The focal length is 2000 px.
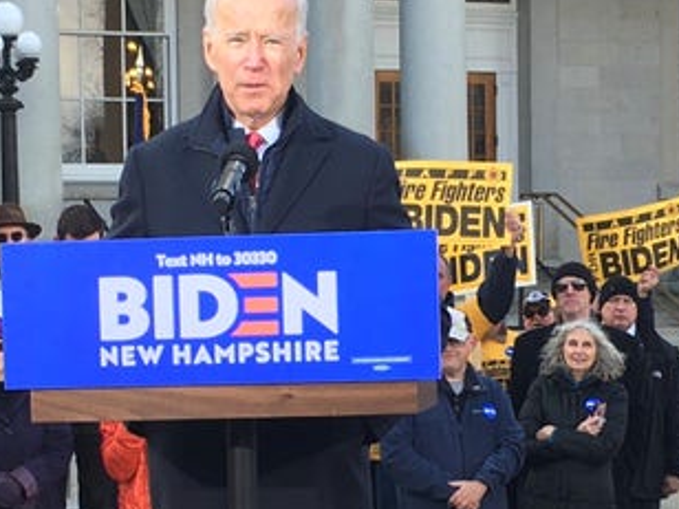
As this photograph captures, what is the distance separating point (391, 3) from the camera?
94.8 ft

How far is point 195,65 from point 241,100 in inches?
943

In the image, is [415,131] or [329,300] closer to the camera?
[329,300]

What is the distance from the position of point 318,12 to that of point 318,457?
64.3 ft

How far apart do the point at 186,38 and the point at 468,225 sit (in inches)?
577

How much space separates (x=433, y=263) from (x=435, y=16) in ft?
65.5

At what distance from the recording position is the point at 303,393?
3576mm

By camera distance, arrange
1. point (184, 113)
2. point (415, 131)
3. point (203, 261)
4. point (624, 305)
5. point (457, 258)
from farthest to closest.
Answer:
point (184, 113) > point (415, 131) > point (457, 258) > point (624, 305) > point (203, 261)

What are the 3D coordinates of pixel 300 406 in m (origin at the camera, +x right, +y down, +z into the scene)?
(-0.07, 0.27, 3.58)

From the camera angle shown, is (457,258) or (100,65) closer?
(457,258)

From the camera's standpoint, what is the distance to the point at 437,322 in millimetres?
3622

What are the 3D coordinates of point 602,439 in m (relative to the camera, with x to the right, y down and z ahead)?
(1.23, 0.86, 9.37)

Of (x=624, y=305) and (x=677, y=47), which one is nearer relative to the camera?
(x=624, y=305)

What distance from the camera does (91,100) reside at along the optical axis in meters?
27.6

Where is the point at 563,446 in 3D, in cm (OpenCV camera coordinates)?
(104, 89, 934)

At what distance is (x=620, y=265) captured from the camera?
16573 mm

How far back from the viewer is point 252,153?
148 inches

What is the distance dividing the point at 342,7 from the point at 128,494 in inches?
594

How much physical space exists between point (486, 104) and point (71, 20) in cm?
635

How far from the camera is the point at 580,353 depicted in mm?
9485

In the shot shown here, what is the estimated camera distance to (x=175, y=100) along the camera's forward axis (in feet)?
90.6

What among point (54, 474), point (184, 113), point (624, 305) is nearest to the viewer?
point (54, 474)

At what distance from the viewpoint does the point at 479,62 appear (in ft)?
96.7
